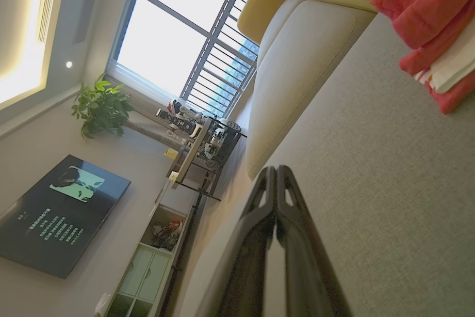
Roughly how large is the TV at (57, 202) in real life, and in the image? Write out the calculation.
Actual size ≈ 117.1 cm
Endpoints: (17, 262), (85, 161)
Apparent size = sqrt((85 - 17)^2 + (262 - 161)^2) = 122 px
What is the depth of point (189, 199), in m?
2.95
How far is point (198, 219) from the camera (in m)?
2.93
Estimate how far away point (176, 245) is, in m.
2.51
